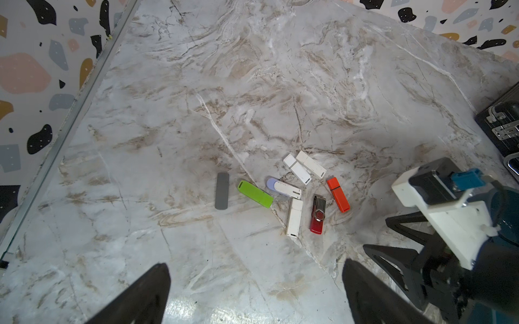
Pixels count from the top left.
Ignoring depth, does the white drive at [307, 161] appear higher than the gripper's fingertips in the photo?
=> yes
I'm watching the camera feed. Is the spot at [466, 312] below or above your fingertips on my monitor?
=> below
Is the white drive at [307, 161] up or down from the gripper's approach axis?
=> down
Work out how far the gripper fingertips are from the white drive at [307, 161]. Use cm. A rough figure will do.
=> around 24 cm
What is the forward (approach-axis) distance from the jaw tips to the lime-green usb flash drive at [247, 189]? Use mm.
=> around 175 mm
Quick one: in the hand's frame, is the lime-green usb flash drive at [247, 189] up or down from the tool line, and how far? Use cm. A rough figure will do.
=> down: 7 cm
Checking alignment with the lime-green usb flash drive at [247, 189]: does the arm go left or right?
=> left
